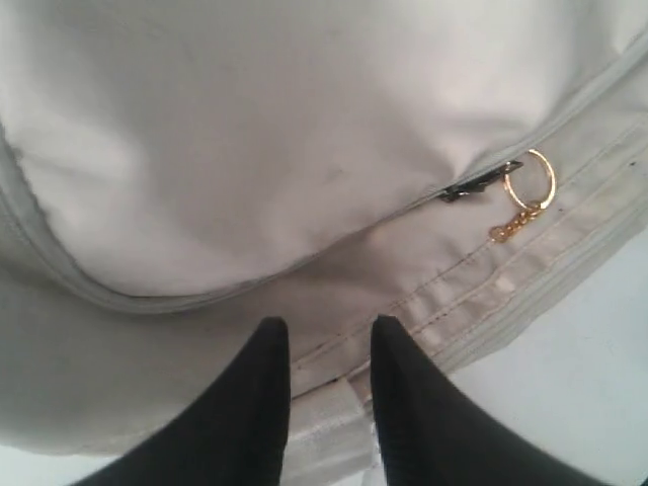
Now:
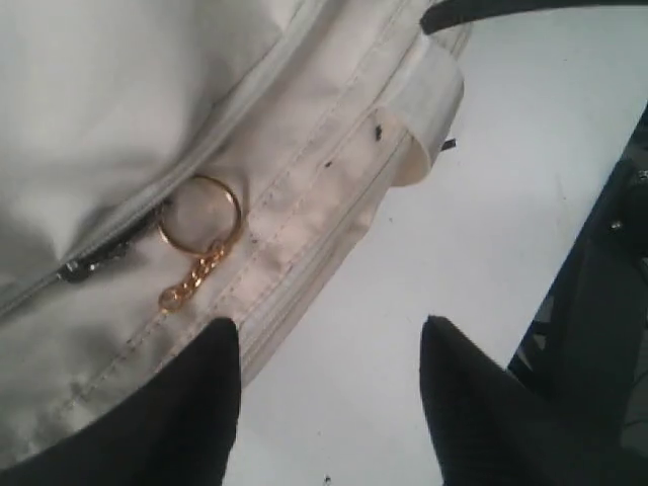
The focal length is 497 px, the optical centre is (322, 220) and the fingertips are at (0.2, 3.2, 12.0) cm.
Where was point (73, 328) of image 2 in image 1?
[440, 233]
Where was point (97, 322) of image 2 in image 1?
[452, 235]
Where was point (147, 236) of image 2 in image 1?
[495, 183]
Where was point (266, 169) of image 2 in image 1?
[576, 158]
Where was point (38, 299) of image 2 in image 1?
[426, 205]
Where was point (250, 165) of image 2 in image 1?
[562, 153]
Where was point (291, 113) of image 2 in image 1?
[600, 121]
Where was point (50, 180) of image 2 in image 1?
[460, 125]
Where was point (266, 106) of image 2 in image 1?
[588, 110]
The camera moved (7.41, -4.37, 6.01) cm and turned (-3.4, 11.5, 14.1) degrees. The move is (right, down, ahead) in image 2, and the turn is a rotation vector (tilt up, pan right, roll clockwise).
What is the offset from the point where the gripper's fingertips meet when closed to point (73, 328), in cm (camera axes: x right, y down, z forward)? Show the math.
Same point in image 1: (440, 233)
Lens distortion: small
With the camera's turn undone = (440, 233) rotated by (3.4, -11.5, -14.1) degrees = (335, 187)
Disparity in x = 335 - 73 = 262 px
Pixels from centre = 335 - 322 = 13 px
Depth = (focal length * move right - pixels from centre * move ahead) / disparity = (497 * 7.41 - 13 * 6.01) / 262 = (3682.77 - 78.13) / 262 = 3604.64 / 262 = 13.8 cm
Right of the camera = (x - centre x) * depth / focal length = (73 - 322) * 13.8 / 497 = -6.9 cm
Down from the camera = (y - centre y) * depth / focal length = (328 - 220) * 13.8 / 497 = 3.0 cm
From the fingertips = (right, down, depth) - fingertips = (-6.9, 3.0, 13.8) - (0.2, 3.2, 12.0) = (-7.1, -0.2, 1.8) cm
Between the fingers? no
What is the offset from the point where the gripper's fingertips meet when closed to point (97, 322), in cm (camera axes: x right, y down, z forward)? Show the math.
Same point in image 1: (452, 235)
Lens distortion: small
With the camera's turn undone = (452, 235) rotated by (3.4, -11.5, -14.1) degrees = (347, 187)
Disparity in x = 347 - 97 = 250 px
Pixels from centre = 347 - 322 = 25 px
Depth = (focal length * move right - pixels from centre * move ahead) / disparity = (497 * 7.41 - 25 * 6.01) / 250 = (3682.77 - 150.25) / 250 = 3532.52 / 250 = 14.1 cm
Right of the camera = (x - centre x) * depth / focal length = (97 - 322) * 14.1 / 497 = -6.4 cm
Down from the camera = (y - centre y) * depth / focal length = (322 - 220) * 14.1 / 497 = 2.9 cm
From the fingertips = (right, down, depth) - fingertips = (-6.4, 2.9, 14.1) - (0.2, 3.2, 12.0) = (-6.6, -0.3, 2.1) cm
Between the fingers? no
